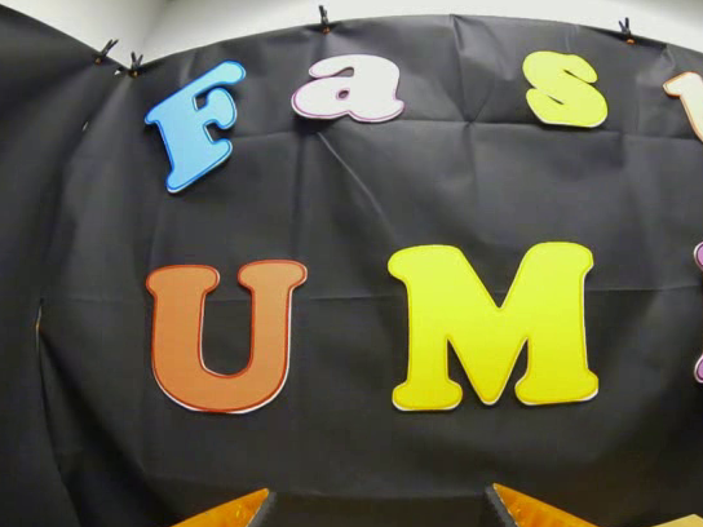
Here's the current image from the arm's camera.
Question: How far does pixel (666, 120) lie from the point of view of this shot, in m?
Answer: 0.648 m

Question: Give me the depth of pixel (522, 218). [m]
Answer: 0.623 m

Question: Not the pixel distance, the real one: how far is pixel (455, 222) from pixel (149, 353), in m?
Answer: 0.554 m

Question: Pixel (149, 353) is it farther from camera than pixel (370, 505)?
Answer: yes

Question: I'd like the distance from the camera to pixel (640, 198). [m]
Answer: 0.602 m

